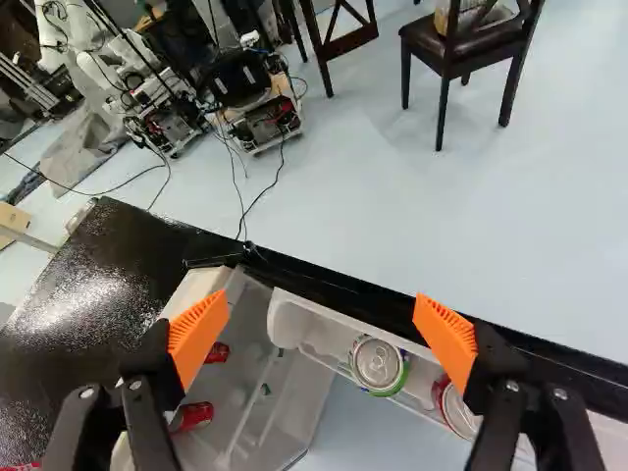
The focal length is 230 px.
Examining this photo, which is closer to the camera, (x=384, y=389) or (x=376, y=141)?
(x=384, y=389)

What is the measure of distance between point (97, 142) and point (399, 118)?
320.9 centimetres

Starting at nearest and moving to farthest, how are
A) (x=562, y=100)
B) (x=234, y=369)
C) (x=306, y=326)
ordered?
(x=306, y=326) → (x=234, y=369) → (x=562, y=100)

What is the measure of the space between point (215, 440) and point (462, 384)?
2.147 feet

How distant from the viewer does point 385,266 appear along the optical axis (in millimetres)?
1067

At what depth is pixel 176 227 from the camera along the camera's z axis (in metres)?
0.355

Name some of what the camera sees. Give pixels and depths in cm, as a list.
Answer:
- red can (457, 411): 23.5 cm
- green can (378, 364): 24.2 cm
- chair (471, 49): 83.6 cm

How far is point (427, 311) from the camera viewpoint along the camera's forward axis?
164 millimetres

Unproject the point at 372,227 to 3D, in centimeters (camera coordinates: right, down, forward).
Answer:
(24.6, -8.9, 117.7)

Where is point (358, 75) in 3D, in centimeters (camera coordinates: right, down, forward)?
(27.4, -132.1, 181.0)

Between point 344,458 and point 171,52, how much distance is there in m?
3.056

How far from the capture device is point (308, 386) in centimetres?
81.0

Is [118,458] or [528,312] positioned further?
[528,312]

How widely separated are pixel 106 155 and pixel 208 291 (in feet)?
10.507

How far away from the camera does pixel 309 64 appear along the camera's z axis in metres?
2.096

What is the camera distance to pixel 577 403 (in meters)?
0.091

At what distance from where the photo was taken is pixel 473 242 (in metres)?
0.996

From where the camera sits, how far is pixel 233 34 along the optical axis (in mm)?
1341
